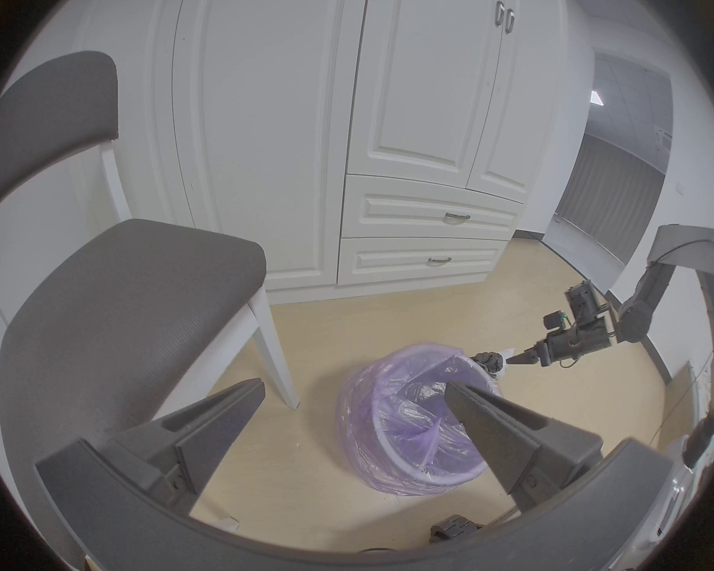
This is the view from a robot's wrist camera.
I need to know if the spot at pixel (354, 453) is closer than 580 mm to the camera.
Yes.
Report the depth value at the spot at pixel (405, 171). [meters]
0.49 m.
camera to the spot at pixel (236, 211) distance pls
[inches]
17 in.
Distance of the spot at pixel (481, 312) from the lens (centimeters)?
80 cm.
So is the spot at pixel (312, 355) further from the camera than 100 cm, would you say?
No.
